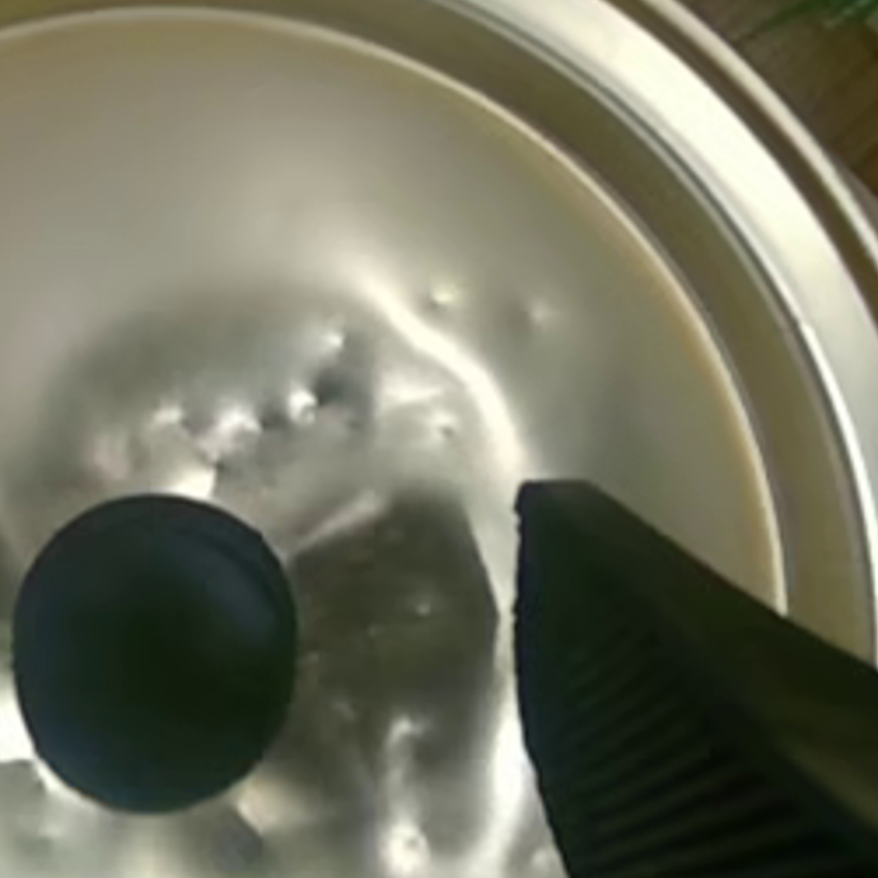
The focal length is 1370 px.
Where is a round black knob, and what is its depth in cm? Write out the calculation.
Location: (159, 631)
Edge pixels: (155, 498), (155, 809)
Size in pixels = 809 − 498 = 311 px
Actual size ≈ 2.8 cm
Distance from the camera = focal length × actual size / size in pixels = 1370 × 2.8 / 311 = 12.3 cm
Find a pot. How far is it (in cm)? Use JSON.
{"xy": [257, 176], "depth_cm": 14.7}
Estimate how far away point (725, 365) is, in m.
0.148
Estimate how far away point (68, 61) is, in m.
0.149
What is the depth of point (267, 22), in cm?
15.1
